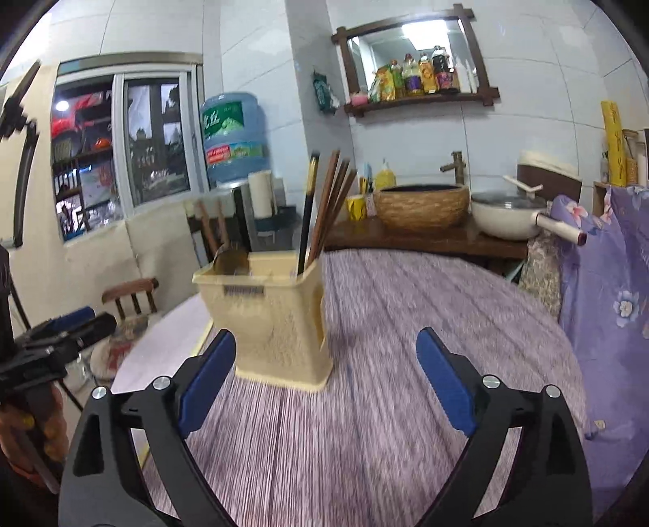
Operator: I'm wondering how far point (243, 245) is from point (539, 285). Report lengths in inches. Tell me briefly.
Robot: ~40.8 inches
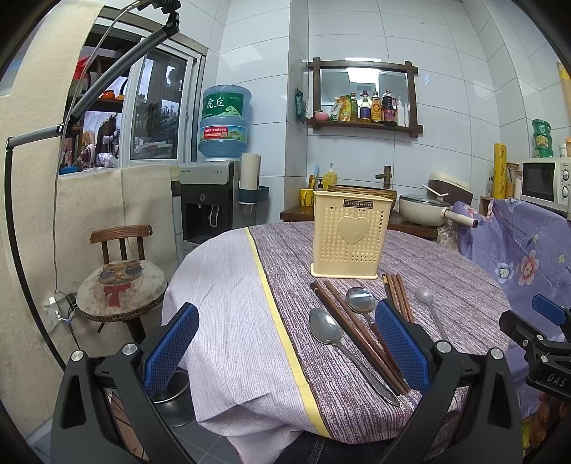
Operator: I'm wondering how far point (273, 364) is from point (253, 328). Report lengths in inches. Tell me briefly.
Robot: ~2.7 inches
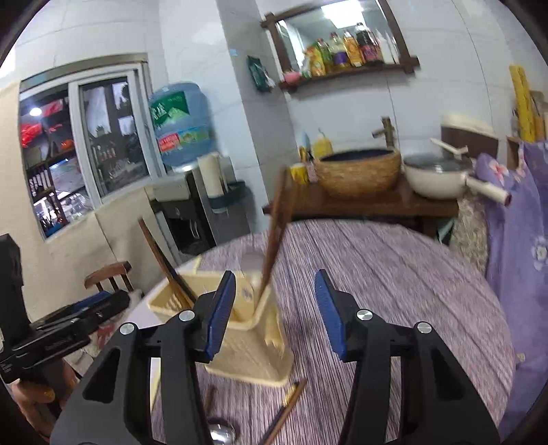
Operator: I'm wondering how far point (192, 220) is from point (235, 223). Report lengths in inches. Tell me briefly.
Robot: ~8.6 inches
